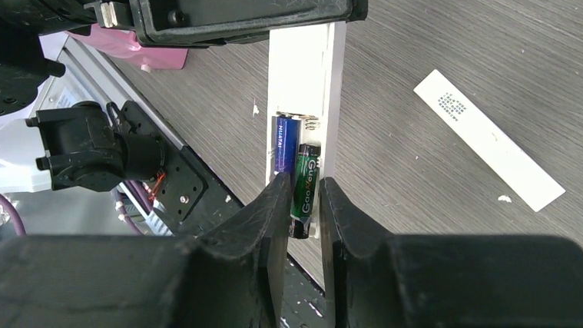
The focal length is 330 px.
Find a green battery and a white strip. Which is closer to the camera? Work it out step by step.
Green battery: at (307, 162), depth ≈ 14.9 cm
White strip: at (490, 140), depth ≈ 29.6 cm
Compare the depths: 14.9 < 29.6
Closer to the camera: green battery
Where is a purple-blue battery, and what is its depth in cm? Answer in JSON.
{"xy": [286, 144], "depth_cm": 15.1}
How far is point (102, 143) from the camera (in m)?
0.36
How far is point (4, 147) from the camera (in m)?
0.31
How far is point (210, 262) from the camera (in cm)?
4.3
